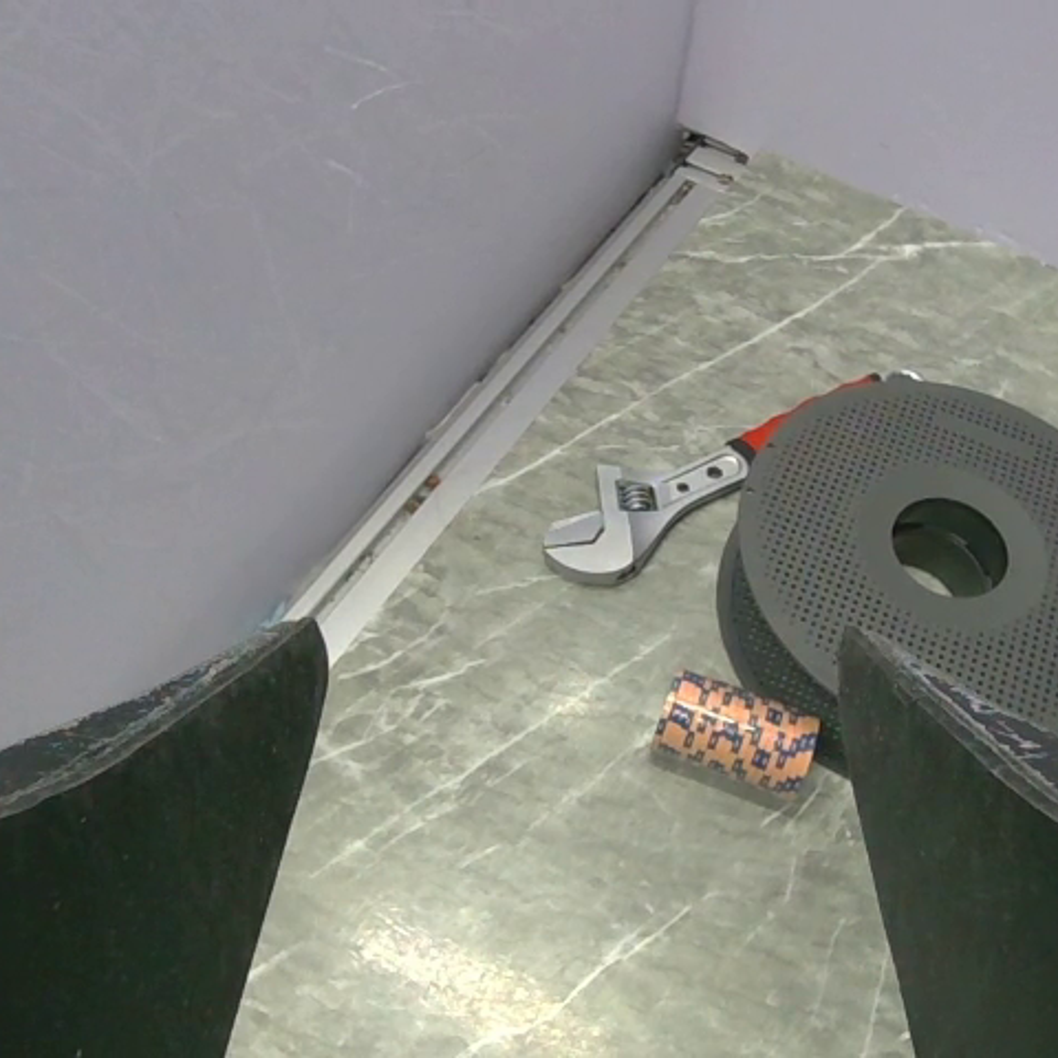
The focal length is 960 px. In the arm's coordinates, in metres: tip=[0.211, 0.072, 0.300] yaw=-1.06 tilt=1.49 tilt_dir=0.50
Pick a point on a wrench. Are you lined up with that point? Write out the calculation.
Wrench: pixel (602, 541)
Going straight down, the gripper lands at: (535, 979)
Gap right in the image ~ 0.022 m
Gap up in the image ~ 0.205 m
Image right, in the arm's axes = (cos(yaw), sin(yaw)) = (cos(-1.06), sin(-1.06)) = (0.489, -0.872)
Image up, in the arm's axes = (-sin(yaw), cos(yaw)) = (0.872, 0.489)
Move = gap right * image right + gap up * image up = 0.022 * (0.489, -0.872) + 0.205 * (0.872, 0.489) = (0.190, 0.081) m
Goal = tip + move = (0.211, 0.072) + (0.190, 0.081) = (0.401, 0.153) m
Length of the move = sqrt(0.190**2 + 0.081**2) = 0.207 m
Lined up (within 0.02 m)? 0.207 >= 0.02, so no
